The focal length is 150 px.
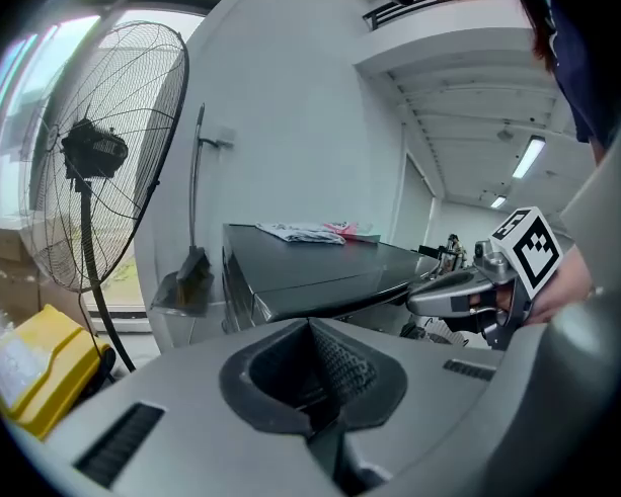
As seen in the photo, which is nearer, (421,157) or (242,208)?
(242,208)

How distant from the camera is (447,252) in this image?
2.700 m

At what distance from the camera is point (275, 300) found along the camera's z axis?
13.0 centimetres

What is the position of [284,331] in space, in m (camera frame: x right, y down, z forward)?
(-0.017, 0.054, 0.091)

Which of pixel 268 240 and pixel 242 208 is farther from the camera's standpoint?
pixel 242 208

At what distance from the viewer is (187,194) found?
55.1 centimetres

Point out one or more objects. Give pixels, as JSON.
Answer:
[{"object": "fan", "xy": [86, 158]}]

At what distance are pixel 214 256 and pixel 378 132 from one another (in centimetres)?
184.3

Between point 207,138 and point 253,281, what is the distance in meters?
0.771

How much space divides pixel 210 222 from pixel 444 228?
5.287m

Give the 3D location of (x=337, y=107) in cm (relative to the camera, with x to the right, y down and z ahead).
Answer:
(21.9, -107.4, 90.7)

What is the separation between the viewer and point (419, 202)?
9.674 ft

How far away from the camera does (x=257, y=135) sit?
66.4cm

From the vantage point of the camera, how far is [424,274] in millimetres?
258

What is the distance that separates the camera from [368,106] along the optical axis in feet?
3.612

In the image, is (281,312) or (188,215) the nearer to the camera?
(281,312)

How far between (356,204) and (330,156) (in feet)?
1.664

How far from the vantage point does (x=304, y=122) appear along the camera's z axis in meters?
0.798
